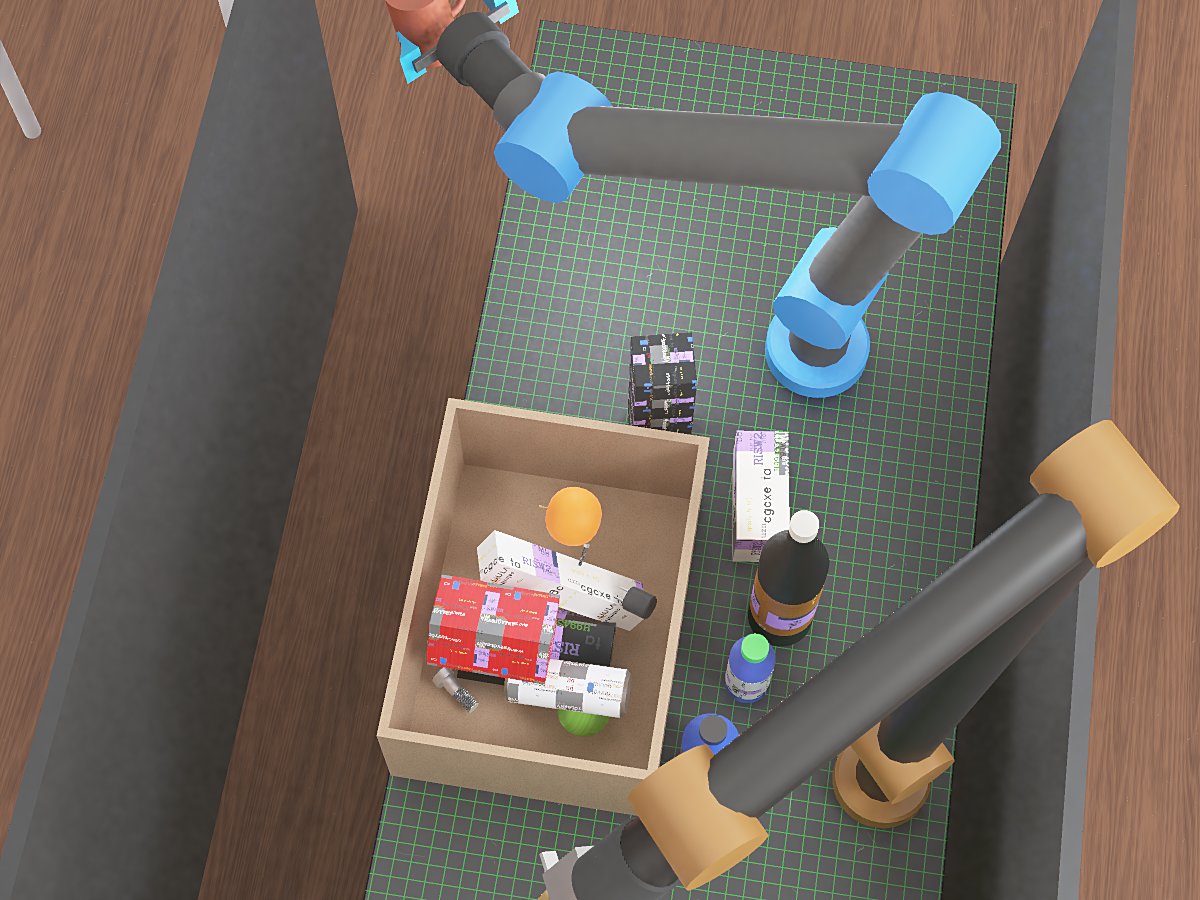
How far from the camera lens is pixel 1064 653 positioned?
2.156 metres

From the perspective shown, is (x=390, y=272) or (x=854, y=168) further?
(x=390, y=272)

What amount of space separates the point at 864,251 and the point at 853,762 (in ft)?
1.885

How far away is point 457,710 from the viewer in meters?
2.374

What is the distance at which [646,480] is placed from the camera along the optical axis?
2446mm

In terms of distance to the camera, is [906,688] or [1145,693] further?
[1145,693]

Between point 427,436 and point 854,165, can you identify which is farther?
point 427,436

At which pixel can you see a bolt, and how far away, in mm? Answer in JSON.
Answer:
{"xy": [454, 688], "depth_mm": 2363}

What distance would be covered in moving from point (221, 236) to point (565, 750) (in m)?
0.747

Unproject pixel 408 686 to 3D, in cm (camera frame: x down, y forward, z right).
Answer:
(26.4, 230.1, -21.4)

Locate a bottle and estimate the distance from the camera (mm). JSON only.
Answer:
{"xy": [750, 668], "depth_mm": 2285}

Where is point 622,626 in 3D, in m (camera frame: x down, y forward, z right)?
(0.202, 2.359, 0.026)

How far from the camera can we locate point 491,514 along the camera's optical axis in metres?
2.469

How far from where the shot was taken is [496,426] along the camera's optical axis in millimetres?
2371

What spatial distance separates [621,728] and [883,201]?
2.265ft

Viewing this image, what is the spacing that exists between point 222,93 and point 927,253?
89.6 cm

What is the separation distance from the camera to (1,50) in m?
3.168

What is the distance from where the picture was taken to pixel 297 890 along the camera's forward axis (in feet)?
9.541

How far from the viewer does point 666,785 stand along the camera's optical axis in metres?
1.702
